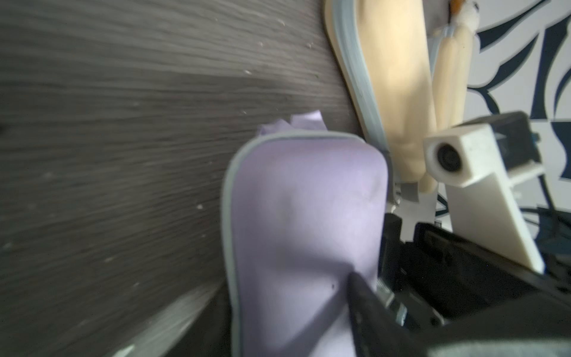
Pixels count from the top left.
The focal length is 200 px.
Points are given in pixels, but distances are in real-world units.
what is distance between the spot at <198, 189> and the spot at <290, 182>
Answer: They're about 4.9 centimetres apart.
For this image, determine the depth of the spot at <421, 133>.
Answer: The depth is 16.5 centimetres.
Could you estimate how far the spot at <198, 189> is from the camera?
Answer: It's roughly 9.3 centimetres from the lens.
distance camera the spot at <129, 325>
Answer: Around 8.2 centimetres.
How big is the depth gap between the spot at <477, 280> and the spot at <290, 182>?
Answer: The spot at <477, 280> sits 3.9 centimetres further back.
